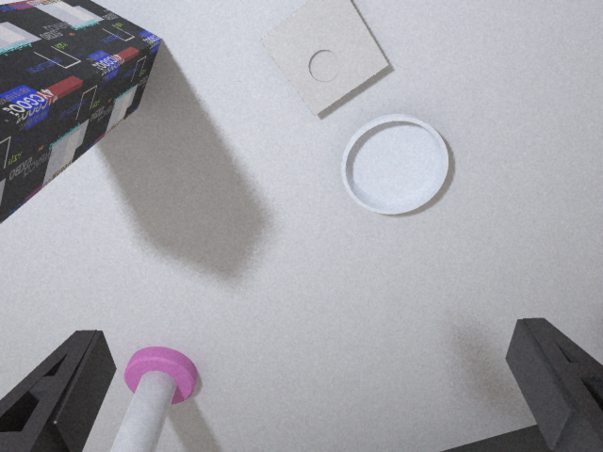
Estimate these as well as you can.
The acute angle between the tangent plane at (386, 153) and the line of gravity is 90 degrees.
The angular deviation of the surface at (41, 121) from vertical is 0 degrees.
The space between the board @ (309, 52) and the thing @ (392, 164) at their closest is 31 millimeters.
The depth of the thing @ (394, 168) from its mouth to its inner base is 17 millimeters.
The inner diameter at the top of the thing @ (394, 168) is 87 millimeters.
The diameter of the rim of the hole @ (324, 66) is 26 millimeters.
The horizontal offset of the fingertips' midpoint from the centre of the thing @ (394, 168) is 113 millimeters.
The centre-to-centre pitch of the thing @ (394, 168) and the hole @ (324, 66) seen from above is 107 millimeters.
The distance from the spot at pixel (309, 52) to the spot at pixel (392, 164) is 127 millimeters.
